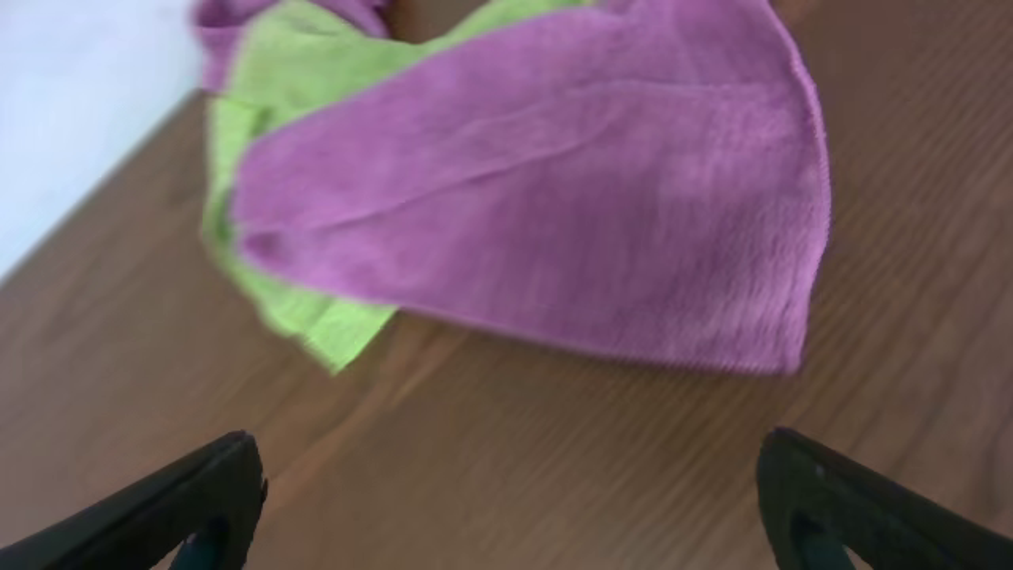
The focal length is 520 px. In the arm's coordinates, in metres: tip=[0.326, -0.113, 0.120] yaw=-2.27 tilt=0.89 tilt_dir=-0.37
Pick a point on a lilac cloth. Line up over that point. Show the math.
Lilac cloth: at (570, 190)
Going straight down, the gripper lands at: (622, 487)
Gap right in the image ≈ -0.013 m
Gap up in the image ≈ 0.138 m
Image right, in the arm's axes = (cos(yaw), sin(yaw)) = (cos(-2.27), sin(-2.27)) = (-0.644, -0.765)
Image up, in the arm's axes = (-sin(yaw), cos(yaw)) = (0.765, -0.644)
Move = gap right · image right + gap up · image up = -0.013 · (-0.644, -0.765) + 0.138 · (0.765, -0.644) = (0.114, -0.079) m
New position = tip + move = (0.326, -0.113) + (0.114, -0.079) = (0.440, -0.192) m
Length of the move = √(0.114² + (-0.079)²) = 0.139 m
Lined up already (within 0.02 m)? 0.139 ≥ 0.02, so no
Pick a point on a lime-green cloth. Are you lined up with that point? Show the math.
Lime-green cloth: at (242, 124)
Going straight down, the gripper lands at: (622, 487)
Gap right in the image ≈ -0.227 m
Gap up in the image ≈ 0.227 m
Image right, in the arm's axes = (cos(yaw), sin(yaw)) = (cos(-2.27), sin(-2.27)) = (-0.644, -0.765)
Image up, in the arm's axes = (-sin(yaw), cos(yaw)) = (0.765, -0.644)
Move = gap right · image right + gap up · image up = -0.227 · (-0.644, -0.765) + 0.227 · (0.765, -0.644) = (0.320, 0.027) m
New position = tip + move = (0.326, -0.113) + (0.320, 0.027) = (0.646, -0.086) m
Length of the move = √(0.320² + 0.027²) = 0.321 m
Lined up (within 0.02 m)? 0.321 ≥ 0.02, so no
